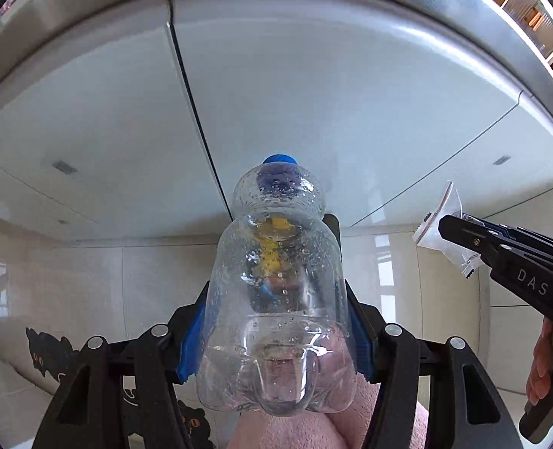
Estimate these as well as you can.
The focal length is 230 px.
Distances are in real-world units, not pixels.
Kindly provide the distance between point (292, 112) and point (286, 402).
Answer:
Approx. 23 centimetres.
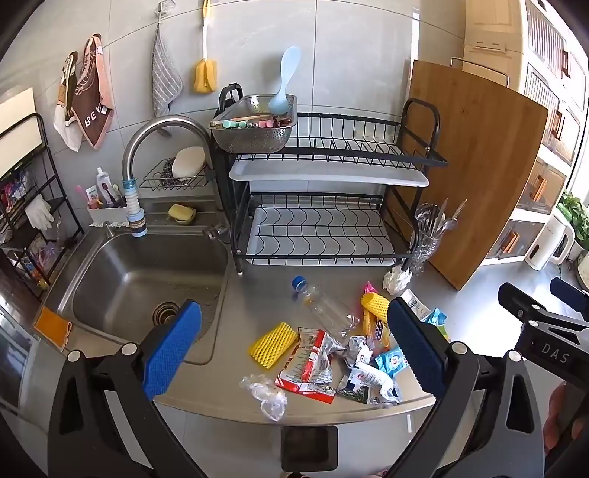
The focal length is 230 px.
Kindly provide the distance between point (335, 350) and point (186, 140).
Answer:
Approx. 63 centimetres.
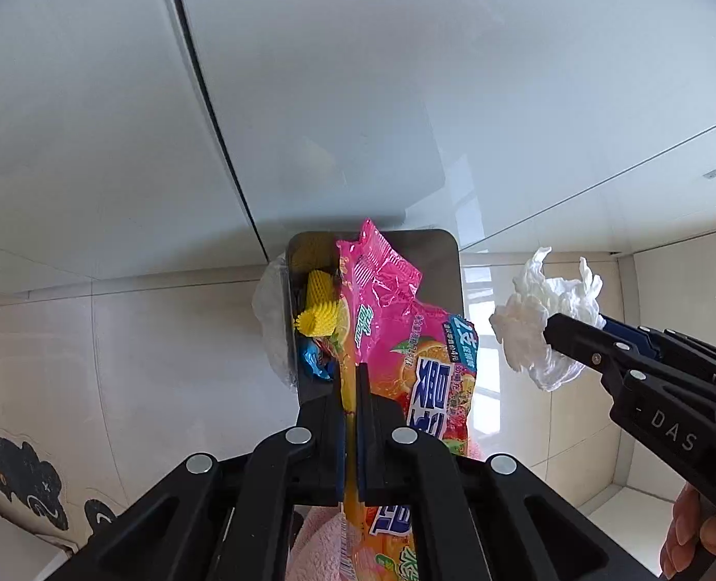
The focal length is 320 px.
Kindly provide the distance between point (468, 259) and point (400, 204).
Answer:
Approx. 44 centimetres.
